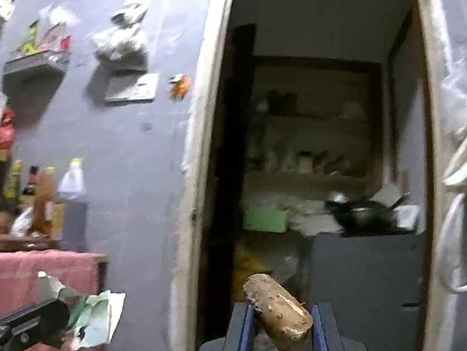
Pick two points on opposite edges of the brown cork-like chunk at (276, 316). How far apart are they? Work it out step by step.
Actual span ≈ 1.6 cm
Opposite edges: (262, 327), (297, 301)
Span in pixels = √((297 − 262)² + (327 − 301)²) = 44 px
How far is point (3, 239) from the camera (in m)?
0.504
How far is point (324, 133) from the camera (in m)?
2.207
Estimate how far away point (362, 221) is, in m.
1.442
